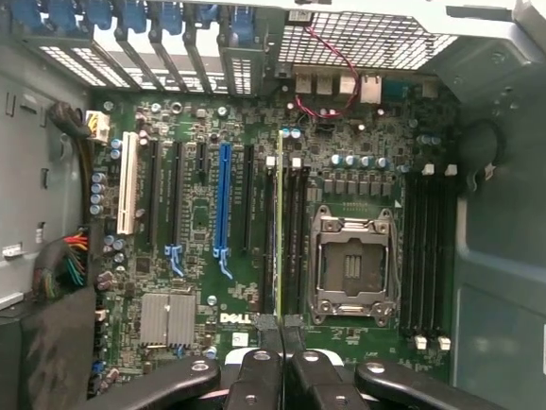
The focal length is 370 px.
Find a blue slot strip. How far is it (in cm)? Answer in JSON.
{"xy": [219, 249], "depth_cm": 31.4}
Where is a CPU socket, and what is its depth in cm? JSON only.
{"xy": [351, 268], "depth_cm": 32.4}
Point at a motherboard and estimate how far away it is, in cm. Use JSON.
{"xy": [243, 209], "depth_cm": 32.3}
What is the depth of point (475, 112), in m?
0.303
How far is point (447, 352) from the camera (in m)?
0.326
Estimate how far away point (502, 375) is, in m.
0.263
